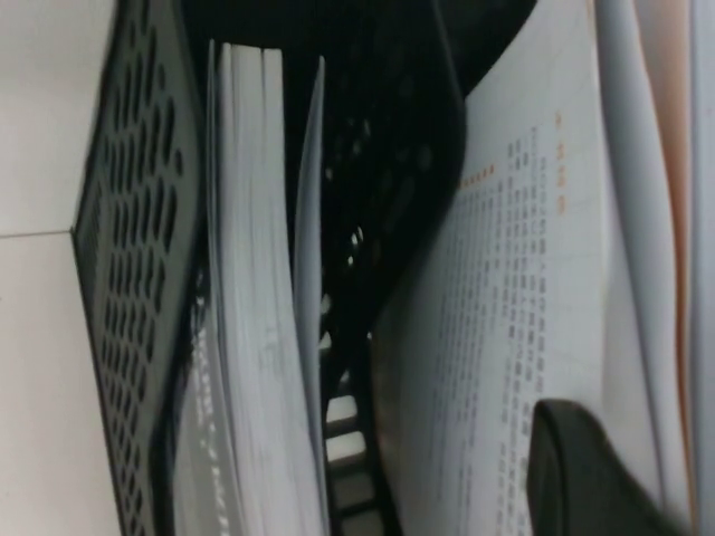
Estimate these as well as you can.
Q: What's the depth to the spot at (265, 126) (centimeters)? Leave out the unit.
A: 18.6
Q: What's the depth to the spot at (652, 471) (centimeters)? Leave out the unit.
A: 10.9
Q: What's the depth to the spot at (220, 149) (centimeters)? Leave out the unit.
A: 18.0
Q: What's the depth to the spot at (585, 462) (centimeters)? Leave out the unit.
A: 8.9
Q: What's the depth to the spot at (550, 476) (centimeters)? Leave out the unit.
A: 9.8
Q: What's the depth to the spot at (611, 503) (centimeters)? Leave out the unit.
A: 8.0
